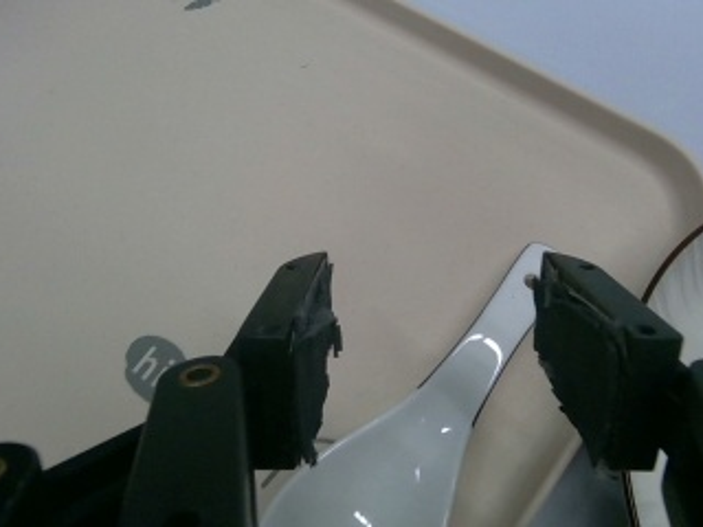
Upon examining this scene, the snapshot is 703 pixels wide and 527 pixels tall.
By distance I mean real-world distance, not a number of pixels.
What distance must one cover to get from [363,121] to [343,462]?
0.136 m

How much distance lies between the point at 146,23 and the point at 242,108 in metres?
0.084

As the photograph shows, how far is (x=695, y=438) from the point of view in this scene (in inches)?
2.30

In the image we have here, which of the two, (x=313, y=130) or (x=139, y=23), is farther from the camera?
(x=139, y=23)

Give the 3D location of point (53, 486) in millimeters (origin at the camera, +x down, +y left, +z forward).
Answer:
(27, 36, 61)

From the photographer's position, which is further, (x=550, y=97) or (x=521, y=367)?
(x=550, y=97)

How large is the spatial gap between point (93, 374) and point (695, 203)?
0.718 feet

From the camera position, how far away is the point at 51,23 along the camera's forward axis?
0.258 meters

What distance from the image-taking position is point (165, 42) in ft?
0.793

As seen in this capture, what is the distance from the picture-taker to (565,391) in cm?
8.4

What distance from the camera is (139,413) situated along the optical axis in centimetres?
16.1

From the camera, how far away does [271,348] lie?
7.1 cm

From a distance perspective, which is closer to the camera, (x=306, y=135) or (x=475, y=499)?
(x=475, y=499)

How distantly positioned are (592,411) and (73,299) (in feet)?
0.582

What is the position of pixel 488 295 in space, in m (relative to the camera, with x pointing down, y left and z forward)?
(0.011, -0.048, 0.163)

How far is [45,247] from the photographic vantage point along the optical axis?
195mm

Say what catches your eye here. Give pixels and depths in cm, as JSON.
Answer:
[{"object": "white ceramic spoon", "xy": [414, 438], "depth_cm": 13.8}]

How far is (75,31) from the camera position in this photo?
253 mm
